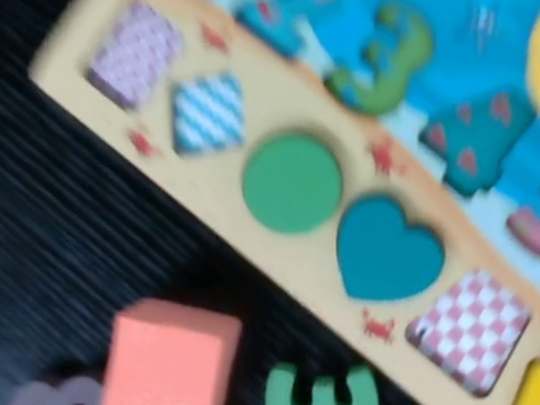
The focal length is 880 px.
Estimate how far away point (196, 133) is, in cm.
32.1
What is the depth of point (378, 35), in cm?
31.3
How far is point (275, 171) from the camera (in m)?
0.311
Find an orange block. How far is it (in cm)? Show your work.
Pixel: (171, 357)
Edges: (109, 358), (226, 384)
Span in pixels = √((226 − 109)² + (384 − 358)²) = 120 px
True span ≈ 4.1 cm
Depth = focal length × true span ÷ span in pixels = 880 × 4.1 ÷ 120 = 30.1 cm
